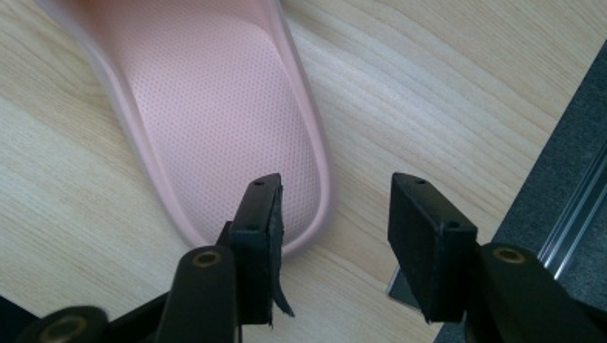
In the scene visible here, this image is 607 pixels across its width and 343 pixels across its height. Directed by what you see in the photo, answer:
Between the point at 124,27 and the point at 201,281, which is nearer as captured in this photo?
the point at 201,281

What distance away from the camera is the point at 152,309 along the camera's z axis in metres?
0.07

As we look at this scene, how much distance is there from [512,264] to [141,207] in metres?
0.17

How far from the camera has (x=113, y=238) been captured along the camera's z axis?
175 millimetres

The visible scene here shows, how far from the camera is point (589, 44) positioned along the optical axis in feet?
0.69

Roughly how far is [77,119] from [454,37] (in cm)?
21.8

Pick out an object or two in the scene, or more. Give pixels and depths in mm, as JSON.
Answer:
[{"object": "metal rail", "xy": [592, 200], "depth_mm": 944}]

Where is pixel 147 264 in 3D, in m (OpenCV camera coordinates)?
(-0.082, 0.049, 0.176)

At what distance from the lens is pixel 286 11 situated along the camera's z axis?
19.2cm

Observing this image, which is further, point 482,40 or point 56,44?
point 482,40

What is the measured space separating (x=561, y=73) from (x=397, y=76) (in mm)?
108

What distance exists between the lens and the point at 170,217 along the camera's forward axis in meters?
0.15

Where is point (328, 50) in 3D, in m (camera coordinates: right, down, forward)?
(0.014, -0.070, 0.193)

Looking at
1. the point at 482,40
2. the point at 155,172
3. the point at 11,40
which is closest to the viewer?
the point at 155,172

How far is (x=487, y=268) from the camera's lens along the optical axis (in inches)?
2.57

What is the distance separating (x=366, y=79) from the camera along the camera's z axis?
0.20 m

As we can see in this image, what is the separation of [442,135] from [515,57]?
70 mm

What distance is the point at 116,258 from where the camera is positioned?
0.17 meters
